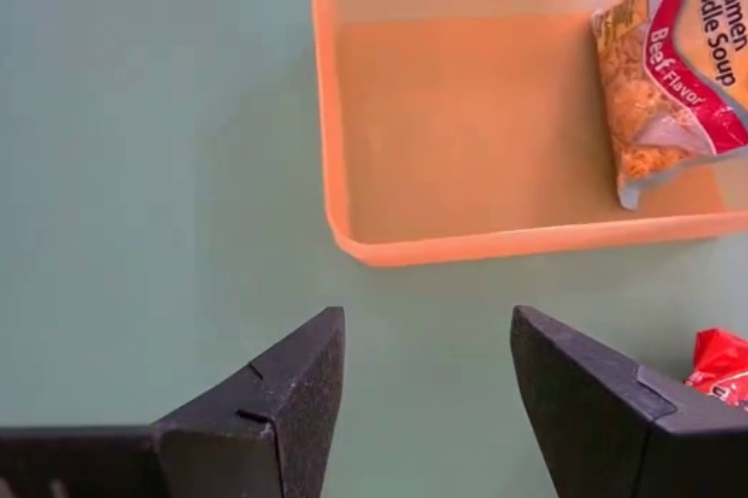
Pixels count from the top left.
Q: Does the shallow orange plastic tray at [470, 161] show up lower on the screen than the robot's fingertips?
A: Nope.
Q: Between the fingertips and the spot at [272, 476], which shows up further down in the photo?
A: The spot at [272, 476].
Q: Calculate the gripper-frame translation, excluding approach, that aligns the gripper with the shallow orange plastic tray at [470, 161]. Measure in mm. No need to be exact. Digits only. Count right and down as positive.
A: [34, -10]
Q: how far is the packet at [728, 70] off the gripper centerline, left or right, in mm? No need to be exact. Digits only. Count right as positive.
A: 157
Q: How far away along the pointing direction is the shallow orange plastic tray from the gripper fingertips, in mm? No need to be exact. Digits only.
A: 192
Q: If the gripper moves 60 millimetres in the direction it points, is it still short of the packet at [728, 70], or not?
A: Yep.
